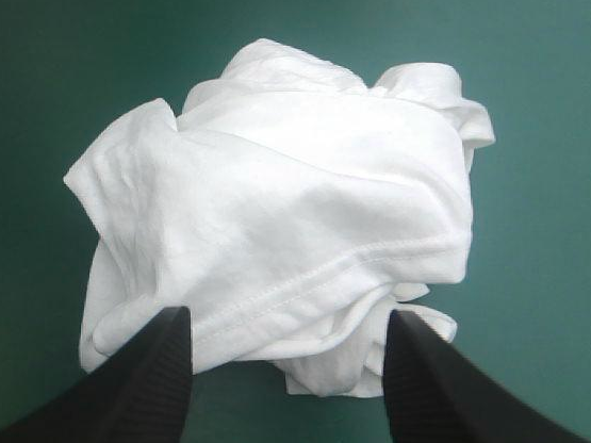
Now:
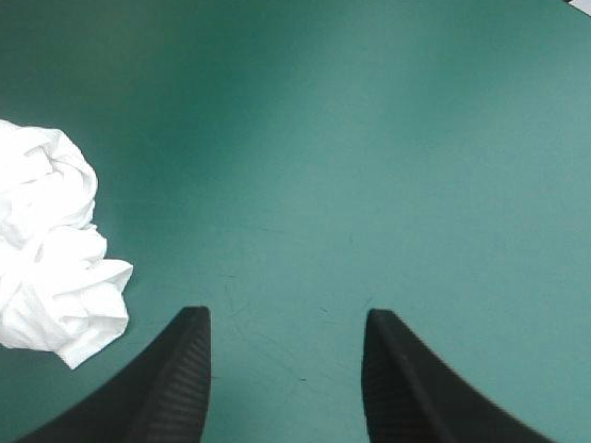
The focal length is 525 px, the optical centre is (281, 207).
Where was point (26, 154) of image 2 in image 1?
out of view
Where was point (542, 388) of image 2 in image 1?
[555, 172]
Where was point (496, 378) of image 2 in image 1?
[487, 183]
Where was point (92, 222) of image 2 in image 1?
out of view
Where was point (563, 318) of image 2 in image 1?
[555, 74]
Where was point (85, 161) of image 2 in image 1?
out of view
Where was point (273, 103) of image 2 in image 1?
out of view
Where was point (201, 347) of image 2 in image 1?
on the gripper
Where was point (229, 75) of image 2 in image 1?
out of view
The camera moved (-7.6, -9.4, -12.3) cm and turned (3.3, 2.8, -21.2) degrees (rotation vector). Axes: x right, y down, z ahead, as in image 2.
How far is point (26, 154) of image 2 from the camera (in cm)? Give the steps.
In image 1: out of view, so can't triangulate
Depth ≈ 42.8 cm
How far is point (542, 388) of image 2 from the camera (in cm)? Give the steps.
In image 1: (555, 172)
Lens distortion: small
With the camera's turn undone = (555, 172) rotated by (-3.3, -2.8, 21.2) degrees = (513, 297)
Disparity in y = 297 - 388 = -91 px
Pixels from centre = 297 - 207 = 90 px
Depth = (focal length × move down - pixels from centre × move ahead) / disparity = (525 × (-9.4) - 90 × (-12.3)) / (-91) = (-4935 - (-1107)) / (-91) = -3828 / (-91) = 42.1 cm
